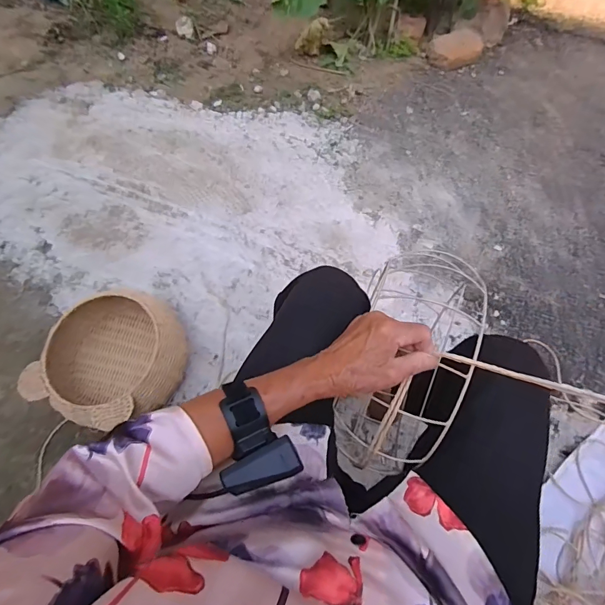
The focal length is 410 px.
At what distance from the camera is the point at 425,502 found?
16.46 inches

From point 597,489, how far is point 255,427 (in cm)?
83.8

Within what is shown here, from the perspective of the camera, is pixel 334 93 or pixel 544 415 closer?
pixel 544 415

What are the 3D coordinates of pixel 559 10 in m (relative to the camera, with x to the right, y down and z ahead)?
(1.129, -1.285, 1.793)

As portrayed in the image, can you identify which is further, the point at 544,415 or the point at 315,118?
the point at 315,118

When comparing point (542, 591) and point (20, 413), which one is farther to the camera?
point (20, 413)

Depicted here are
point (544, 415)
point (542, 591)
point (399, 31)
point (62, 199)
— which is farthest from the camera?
point (399, 31)

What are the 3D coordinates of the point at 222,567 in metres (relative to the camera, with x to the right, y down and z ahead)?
(-0.052, 0.174, 0.268)

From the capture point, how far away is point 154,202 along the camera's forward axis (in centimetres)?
124.2

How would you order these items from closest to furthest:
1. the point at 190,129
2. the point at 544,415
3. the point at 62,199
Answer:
the point at 544,415
the point at 62,199
the point at 190,129

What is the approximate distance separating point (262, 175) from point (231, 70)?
615mm

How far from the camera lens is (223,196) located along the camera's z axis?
1261 millimetres

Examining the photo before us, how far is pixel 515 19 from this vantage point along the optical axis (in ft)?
5.812

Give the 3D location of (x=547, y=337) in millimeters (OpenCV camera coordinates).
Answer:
(617, 87, 1028)

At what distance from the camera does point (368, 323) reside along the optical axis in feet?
1.315

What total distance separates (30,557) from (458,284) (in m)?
1.061

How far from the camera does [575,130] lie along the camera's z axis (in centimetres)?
142.5

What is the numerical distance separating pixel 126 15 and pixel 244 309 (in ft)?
4.978

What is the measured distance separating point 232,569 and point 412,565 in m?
0.191

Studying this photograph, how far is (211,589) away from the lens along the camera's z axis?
9.81 inches

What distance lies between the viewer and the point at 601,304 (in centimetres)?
107.3

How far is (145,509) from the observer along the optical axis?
0.319 meters

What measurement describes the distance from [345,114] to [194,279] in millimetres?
829
